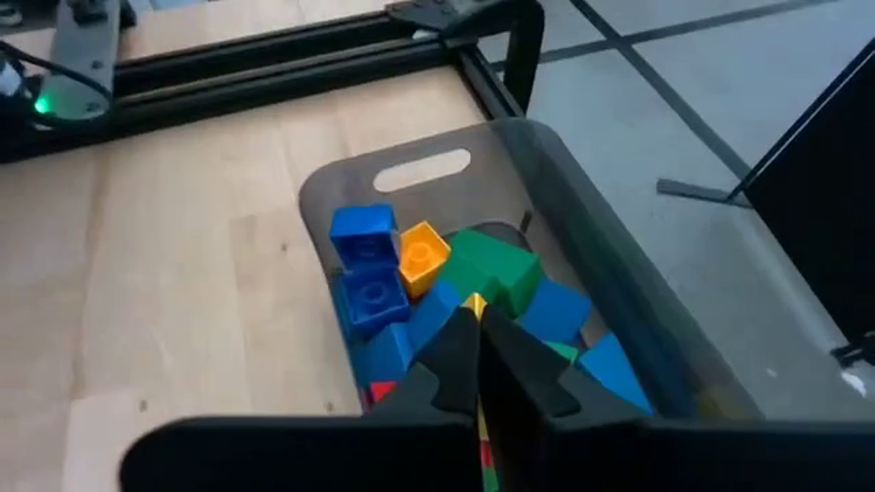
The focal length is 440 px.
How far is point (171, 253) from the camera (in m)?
0.294
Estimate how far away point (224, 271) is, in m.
0.286
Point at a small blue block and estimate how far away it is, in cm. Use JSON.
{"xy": [554, 316], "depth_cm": 24.5}
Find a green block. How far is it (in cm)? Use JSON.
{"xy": [502, 260], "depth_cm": 24.8}
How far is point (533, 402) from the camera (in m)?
0.065
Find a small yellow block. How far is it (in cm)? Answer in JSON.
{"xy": [424, 246], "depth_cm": 23.9}
